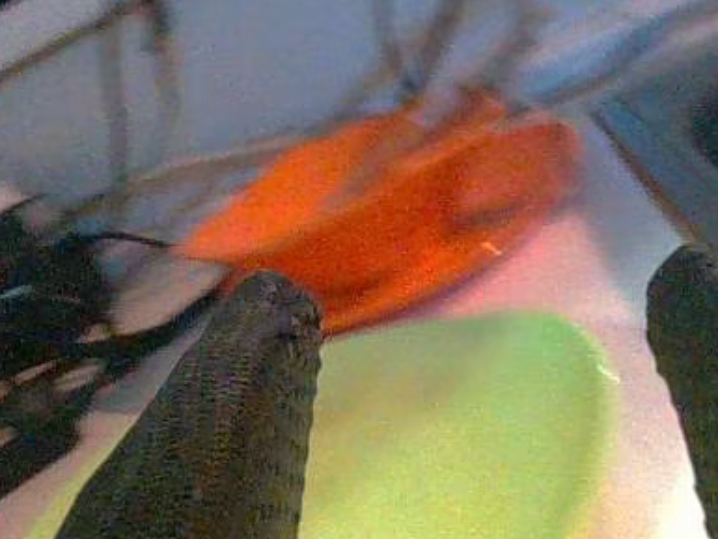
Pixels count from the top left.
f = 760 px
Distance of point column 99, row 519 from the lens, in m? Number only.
0.064
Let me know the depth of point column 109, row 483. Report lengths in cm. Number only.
6.7
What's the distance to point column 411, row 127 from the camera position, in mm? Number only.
463
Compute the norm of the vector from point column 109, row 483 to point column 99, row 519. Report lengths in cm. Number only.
0.4
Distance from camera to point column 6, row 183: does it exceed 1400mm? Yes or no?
no
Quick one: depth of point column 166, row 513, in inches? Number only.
2.5
